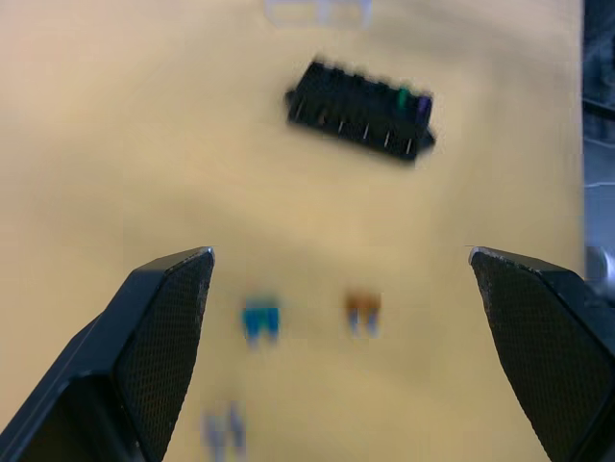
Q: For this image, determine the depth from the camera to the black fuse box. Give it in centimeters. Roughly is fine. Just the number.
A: 24
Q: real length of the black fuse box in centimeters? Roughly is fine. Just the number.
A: 9
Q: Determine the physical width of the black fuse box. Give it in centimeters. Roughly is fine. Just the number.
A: 4
